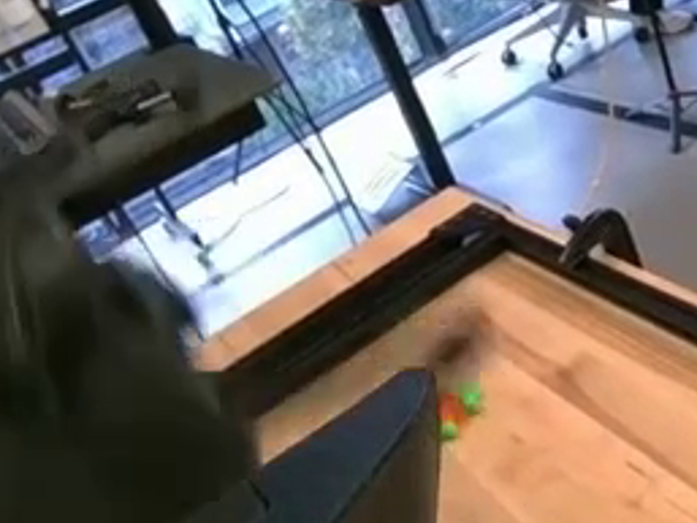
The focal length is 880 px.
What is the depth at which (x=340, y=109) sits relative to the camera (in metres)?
3.82

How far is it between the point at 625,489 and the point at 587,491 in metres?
0.03

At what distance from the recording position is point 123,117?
4.027 feet

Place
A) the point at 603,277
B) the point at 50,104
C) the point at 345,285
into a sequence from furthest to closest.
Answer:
1. the point at 50,104
2. the point at 345,285
3. the point at 603,277

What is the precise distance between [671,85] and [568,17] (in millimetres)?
944

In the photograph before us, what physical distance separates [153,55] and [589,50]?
8.638ft

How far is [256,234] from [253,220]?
0.12 m

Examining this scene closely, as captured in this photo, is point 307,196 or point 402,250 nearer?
point 402,250

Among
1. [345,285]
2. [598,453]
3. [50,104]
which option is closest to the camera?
[598,453]

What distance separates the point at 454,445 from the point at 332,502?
59.1cm

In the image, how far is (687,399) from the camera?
57.4 centimetres

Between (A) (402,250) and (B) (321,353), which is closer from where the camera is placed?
(B) (321,353)

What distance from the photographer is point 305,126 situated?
375.7cm

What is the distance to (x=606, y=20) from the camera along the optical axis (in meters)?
3.77

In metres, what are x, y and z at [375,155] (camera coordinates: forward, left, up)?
(3.508, -0.121, 0.416)

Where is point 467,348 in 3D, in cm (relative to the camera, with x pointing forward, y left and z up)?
(74.3, -10.3, -7.3)

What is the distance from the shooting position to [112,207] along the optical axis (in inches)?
44.49

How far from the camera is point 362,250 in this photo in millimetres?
956

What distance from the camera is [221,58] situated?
135.7cm

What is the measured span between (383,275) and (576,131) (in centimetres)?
239.8

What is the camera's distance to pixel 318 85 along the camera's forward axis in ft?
12.31

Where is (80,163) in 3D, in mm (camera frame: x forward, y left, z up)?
(1156, 314, 119)
